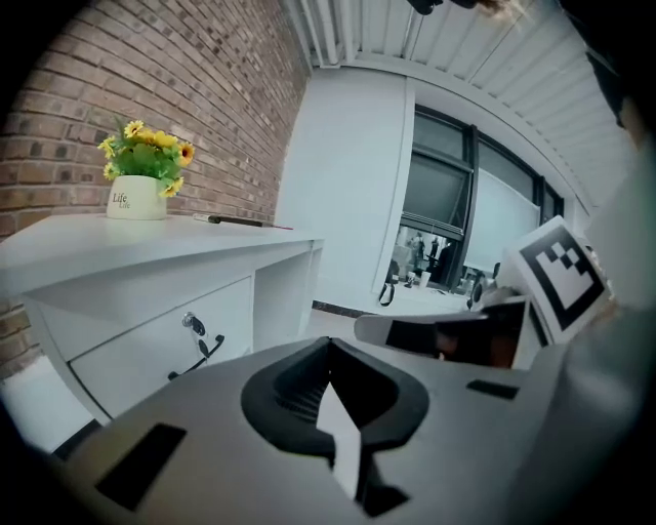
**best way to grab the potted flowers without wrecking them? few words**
Grip the pot, keep it upright

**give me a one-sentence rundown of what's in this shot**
A gripper with black fingers faces a white desk with a drawer and a pot of yellow flowers on top, with a brick wall behind it and a window to the right.

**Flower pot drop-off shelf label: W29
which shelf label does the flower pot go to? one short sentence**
The flower pot goes to shelf W29.

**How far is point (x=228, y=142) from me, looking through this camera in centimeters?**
63.8 cm.

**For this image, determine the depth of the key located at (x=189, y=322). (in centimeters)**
15.8 cm.

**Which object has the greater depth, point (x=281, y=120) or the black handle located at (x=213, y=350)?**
Point (x=281, y=120).

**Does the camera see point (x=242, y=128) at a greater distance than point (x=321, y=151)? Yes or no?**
No.

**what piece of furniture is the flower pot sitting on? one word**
Desk

